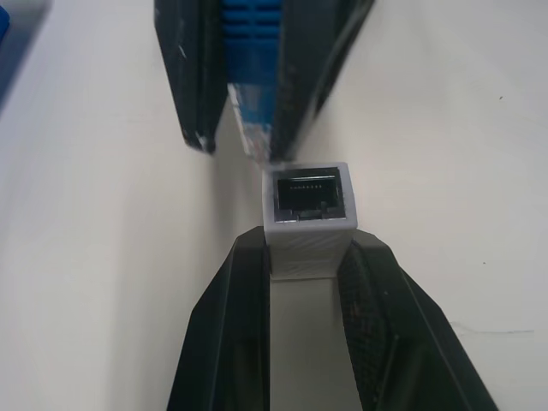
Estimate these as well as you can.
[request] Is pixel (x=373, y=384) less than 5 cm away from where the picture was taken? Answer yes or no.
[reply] No
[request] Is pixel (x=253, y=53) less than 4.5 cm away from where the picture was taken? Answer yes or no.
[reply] No
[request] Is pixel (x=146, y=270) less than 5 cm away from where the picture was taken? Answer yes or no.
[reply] No
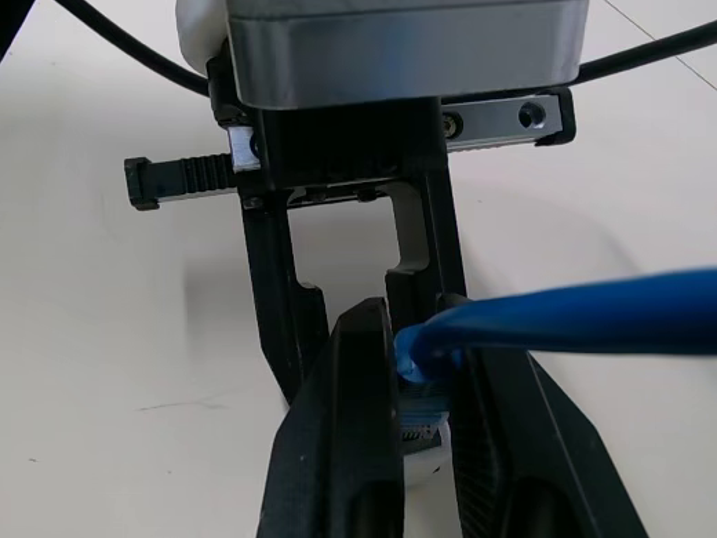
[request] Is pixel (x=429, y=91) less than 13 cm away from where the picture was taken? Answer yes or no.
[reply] Yes
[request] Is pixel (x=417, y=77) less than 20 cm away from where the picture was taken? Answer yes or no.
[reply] Yes
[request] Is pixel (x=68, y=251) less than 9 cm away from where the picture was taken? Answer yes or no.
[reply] No
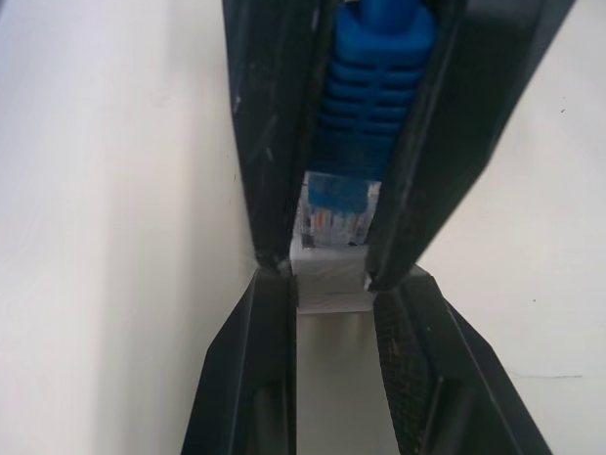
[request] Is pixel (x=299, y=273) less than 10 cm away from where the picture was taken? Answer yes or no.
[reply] Yes
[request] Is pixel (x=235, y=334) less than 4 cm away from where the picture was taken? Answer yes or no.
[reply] No
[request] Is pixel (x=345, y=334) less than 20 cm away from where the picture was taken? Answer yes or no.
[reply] Yes
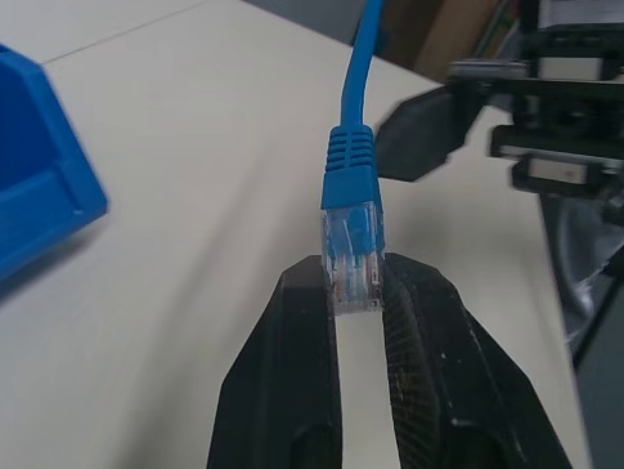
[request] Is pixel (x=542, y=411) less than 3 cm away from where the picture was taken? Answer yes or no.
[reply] No
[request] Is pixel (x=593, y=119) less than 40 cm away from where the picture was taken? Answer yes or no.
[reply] Yes
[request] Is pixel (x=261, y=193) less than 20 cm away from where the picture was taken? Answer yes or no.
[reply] No
